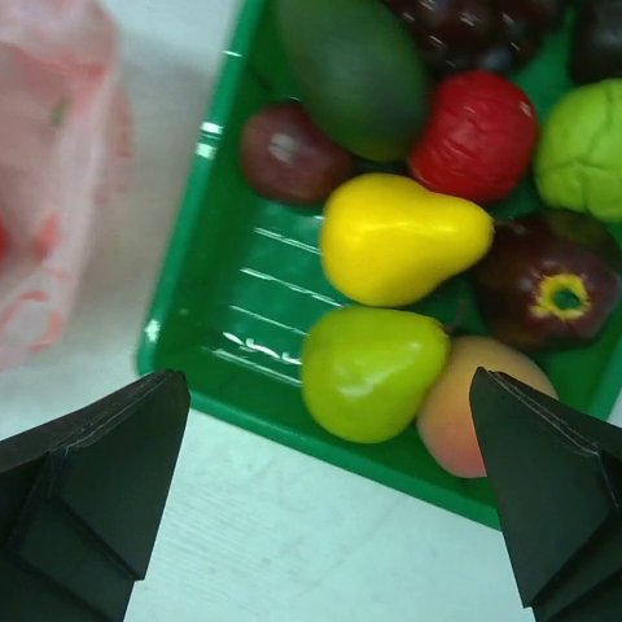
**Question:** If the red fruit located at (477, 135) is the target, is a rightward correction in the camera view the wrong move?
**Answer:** No

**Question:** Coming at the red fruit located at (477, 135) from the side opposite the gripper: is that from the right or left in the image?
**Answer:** Right

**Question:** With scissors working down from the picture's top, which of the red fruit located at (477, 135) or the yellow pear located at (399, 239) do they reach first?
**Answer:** The red fruit

